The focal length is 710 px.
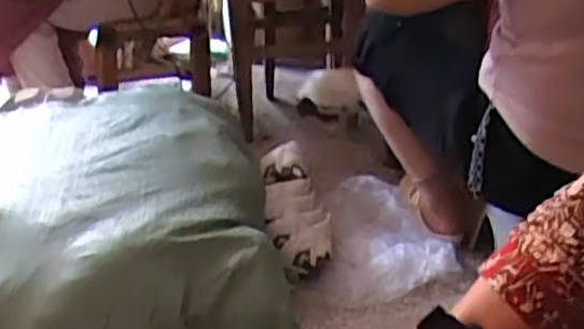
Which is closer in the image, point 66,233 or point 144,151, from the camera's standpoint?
point 66,233

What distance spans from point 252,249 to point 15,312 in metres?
0.384

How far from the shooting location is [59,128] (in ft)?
4.534

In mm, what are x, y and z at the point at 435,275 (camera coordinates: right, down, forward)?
(275, 213, 1339)

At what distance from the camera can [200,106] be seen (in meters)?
1.624

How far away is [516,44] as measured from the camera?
103.9cm

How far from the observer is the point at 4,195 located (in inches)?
45.73

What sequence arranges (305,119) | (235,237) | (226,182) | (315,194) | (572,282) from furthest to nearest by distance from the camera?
(305,119), (315,194), (226,182), (235,237), (572,282)

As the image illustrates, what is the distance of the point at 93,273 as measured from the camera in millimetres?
995

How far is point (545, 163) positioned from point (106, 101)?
94.8 centimetres

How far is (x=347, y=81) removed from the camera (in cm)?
165.8

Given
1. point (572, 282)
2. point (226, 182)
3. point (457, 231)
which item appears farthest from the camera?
point (457, 231)

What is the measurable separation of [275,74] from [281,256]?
130.2 cm

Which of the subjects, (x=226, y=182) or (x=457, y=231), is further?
(x=457, y=231)

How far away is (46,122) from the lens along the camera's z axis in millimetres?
1439

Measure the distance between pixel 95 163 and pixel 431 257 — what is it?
0.661m

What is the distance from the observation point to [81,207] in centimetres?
113.3

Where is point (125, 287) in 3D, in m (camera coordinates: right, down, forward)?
(-0.239, 0.176, 1.004)

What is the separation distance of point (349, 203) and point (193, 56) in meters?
1.192

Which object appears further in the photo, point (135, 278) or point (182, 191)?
point (182, 191)

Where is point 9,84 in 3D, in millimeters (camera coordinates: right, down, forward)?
(-857, -240, 2165)

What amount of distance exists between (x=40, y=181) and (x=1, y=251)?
0.683 ft

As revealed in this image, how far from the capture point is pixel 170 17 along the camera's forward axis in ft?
7.393
